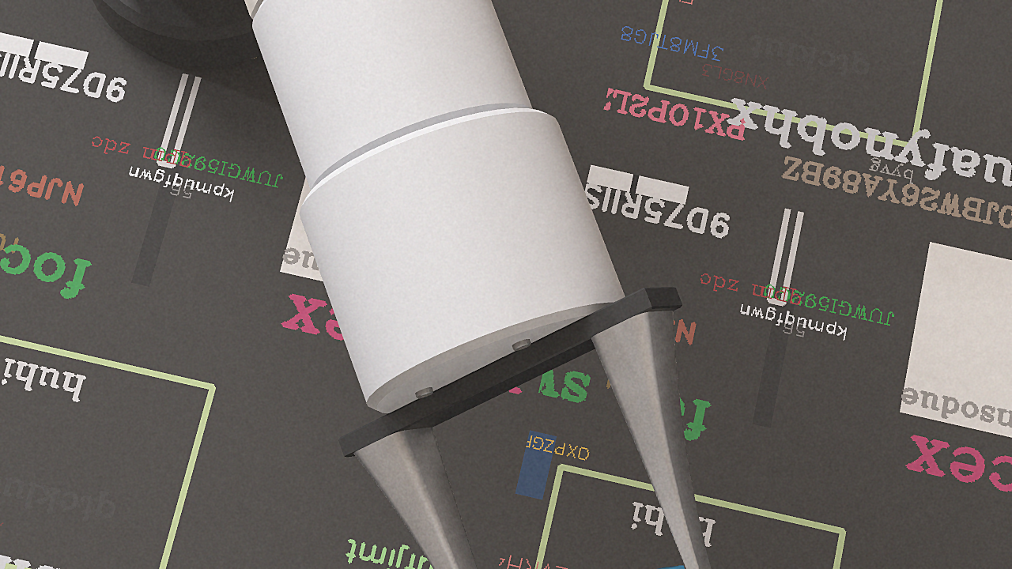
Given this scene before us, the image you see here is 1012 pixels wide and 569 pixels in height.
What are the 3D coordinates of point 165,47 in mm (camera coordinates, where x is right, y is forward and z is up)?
(-145, 998, 101)

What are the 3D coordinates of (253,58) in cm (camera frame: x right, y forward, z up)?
(-10.9, 101.4, 9.8)

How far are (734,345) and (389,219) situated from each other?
0.395 meters

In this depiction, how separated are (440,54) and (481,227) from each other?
0.051m

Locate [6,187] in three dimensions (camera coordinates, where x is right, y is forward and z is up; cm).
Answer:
(-21.2, 99.5, 4.1)

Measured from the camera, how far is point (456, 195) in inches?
24.04

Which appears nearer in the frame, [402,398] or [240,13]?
[402,398]

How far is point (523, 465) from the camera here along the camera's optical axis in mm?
965

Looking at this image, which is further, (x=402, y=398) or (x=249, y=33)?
(x=249, y=33)

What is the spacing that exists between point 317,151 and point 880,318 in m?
0.417

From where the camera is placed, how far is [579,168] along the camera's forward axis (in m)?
1.008

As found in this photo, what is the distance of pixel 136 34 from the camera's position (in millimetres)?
998

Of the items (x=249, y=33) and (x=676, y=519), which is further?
(x=249, y=33)

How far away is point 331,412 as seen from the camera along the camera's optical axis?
38.16 inches

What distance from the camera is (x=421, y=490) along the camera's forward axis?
64.6 cm

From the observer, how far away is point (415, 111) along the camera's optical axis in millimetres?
621

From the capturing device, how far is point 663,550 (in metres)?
0.956

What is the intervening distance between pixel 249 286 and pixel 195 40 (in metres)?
0.106

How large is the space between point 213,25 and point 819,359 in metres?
0.291

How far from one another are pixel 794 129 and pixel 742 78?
0.105 feet

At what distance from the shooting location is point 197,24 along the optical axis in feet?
3.230
